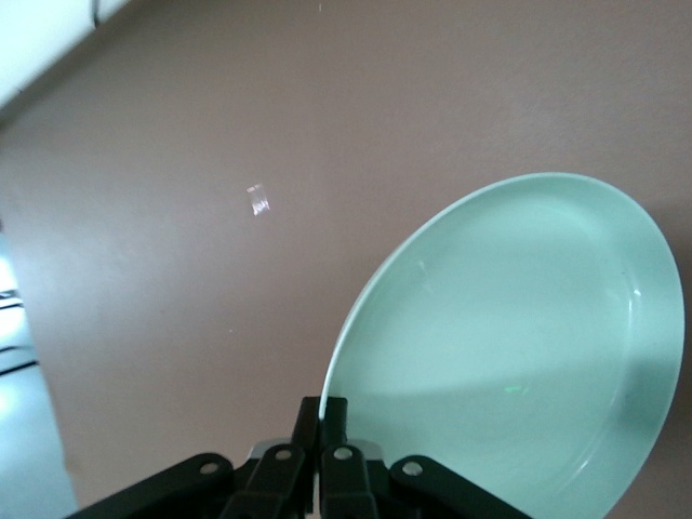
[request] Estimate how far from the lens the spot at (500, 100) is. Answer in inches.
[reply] about 12.3in
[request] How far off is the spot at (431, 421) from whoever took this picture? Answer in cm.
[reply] about 16.6cm
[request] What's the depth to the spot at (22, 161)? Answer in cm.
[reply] about 72.5cm
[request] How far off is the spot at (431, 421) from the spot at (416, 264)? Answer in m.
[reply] about 0.066m
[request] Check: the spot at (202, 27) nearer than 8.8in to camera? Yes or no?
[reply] no
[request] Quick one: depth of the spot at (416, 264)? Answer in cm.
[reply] about 14.7cm
